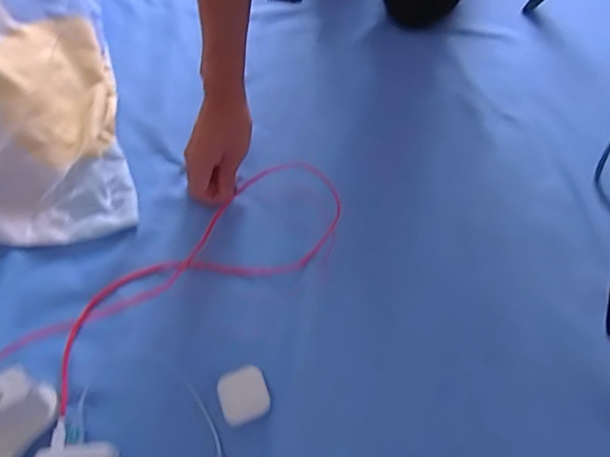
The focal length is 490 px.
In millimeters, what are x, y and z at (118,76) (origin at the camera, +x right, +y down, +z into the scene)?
(-253, -206, 673)

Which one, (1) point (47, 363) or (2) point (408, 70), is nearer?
(1) point (47, 363)

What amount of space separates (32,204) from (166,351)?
9.51 inches

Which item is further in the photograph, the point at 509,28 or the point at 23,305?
the point at 509,28

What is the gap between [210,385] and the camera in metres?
0.457

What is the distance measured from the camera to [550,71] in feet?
2.215

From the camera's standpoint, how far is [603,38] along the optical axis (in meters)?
0.647

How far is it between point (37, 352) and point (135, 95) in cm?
35.1

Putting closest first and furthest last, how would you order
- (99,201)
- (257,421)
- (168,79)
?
(257,421)
(99,201)
(168,79)

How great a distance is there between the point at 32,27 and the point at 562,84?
68.9 centimetres

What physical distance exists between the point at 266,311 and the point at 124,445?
0.573ft

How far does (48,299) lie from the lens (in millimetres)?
514

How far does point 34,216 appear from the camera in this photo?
558mm

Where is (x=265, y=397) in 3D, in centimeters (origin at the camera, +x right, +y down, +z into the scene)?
(-3.7, 15.7, 44.7)

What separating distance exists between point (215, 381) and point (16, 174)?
0.324 metres

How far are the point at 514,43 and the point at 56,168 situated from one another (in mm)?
638

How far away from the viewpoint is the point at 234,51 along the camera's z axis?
0.514m

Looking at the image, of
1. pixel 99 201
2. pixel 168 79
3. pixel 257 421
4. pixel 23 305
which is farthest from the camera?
pixel 168 79

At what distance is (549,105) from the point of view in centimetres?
64.8

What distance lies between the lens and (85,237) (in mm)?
547

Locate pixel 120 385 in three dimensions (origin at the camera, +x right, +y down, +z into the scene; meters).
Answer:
(-0.175, 0.149, 0.462)

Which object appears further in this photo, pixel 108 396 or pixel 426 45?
pixel 426 45

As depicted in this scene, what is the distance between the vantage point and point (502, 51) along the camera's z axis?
27.53 inches
